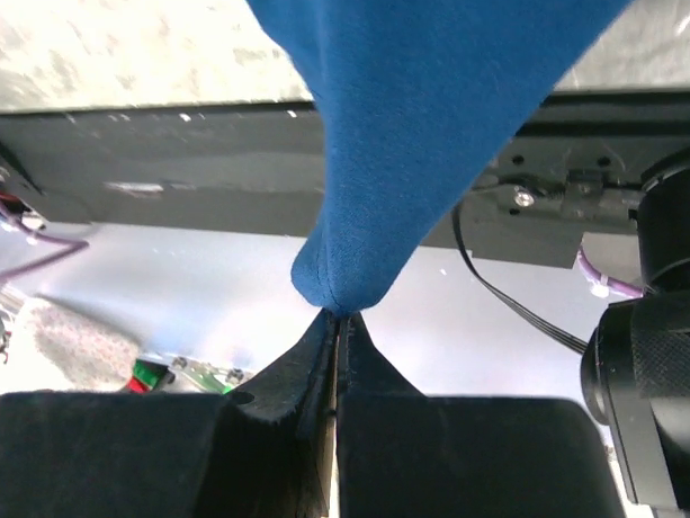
In this photo, of the spot at x=69, y=347 and the spot at x=69, y=42, the one closer to the camera is the spot at x=69, y=42.
The camera's distance to the spot at x=379, y=255 comes out to 13.1 centimetres.
From the viewpoint of this photo, the spot at x=472, y=26 is 11.6 centimetres away.
The straight-line distance between the spot at x=359, y=267 and the spot at x=69, y=42 is 25.8 centimetres.
